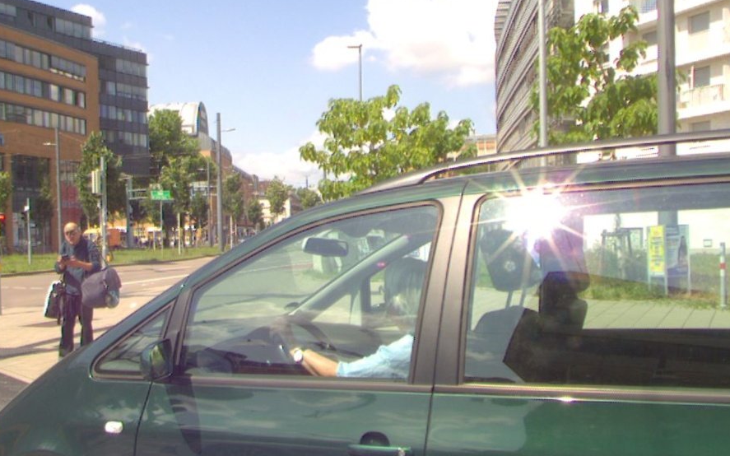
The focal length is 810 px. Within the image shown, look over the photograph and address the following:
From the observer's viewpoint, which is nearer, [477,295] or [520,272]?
[477,295]

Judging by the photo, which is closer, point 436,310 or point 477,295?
point 477,295

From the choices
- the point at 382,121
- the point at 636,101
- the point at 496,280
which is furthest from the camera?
the point at 382,121

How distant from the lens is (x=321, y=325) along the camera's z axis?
162 inches

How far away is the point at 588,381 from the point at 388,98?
23802 mm

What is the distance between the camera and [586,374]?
3622 mm

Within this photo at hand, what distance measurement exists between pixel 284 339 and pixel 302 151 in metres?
23.7

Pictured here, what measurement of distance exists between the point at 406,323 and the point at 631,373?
138cm

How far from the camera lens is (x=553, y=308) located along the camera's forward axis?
3.05 metres

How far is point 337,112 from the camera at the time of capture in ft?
87.4

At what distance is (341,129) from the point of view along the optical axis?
25298mm

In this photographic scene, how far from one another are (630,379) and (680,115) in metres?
14.3

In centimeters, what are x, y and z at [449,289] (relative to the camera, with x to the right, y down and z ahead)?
(23, 17, 235)

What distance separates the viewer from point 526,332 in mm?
2508

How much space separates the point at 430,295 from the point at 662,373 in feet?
4.77

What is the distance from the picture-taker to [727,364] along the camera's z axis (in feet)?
11.2

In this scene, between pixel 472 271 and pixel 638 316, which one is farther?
pixel 472 271

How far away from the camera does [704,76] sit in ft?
151

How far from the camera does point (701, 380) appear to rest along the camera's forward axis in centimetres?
352

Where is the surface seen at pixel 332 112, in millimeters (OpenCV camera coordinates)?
(-1129, -3622, 26611)

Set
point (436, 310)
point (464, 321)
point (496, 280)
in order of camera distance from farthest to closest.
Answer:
point (436, 310) → point (496, 280) → point (464, 321)

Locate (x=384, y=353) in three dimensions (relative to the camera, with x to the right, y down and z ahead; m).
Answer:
(0.09, 0.59, 3.96)

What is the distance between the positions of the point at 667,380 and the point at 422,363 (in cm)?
105
